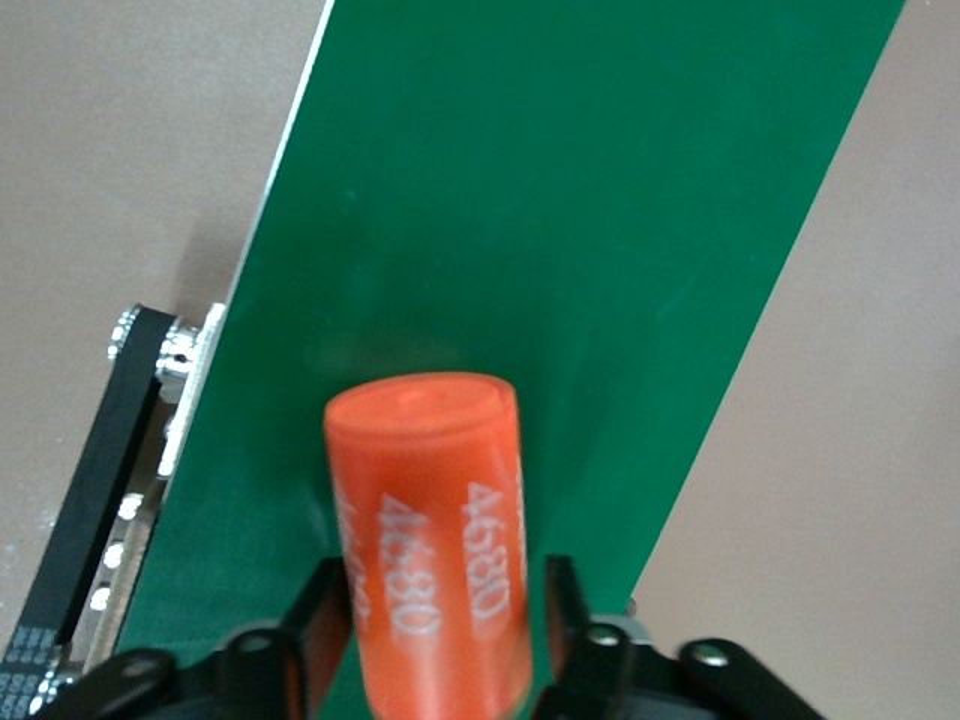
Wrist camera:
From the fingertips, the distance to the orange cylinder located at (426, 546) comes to 5cm.
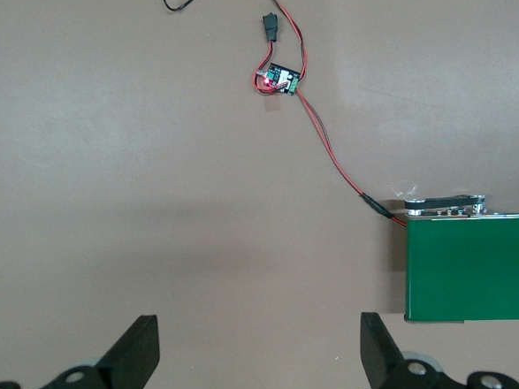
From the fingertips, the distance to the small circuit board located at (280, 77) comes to 42cm.
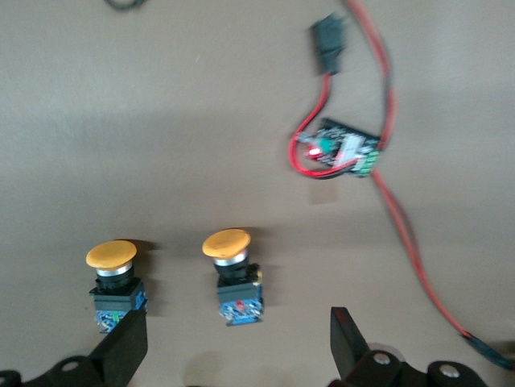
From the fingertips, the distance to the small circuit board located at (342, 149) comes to 15cm.
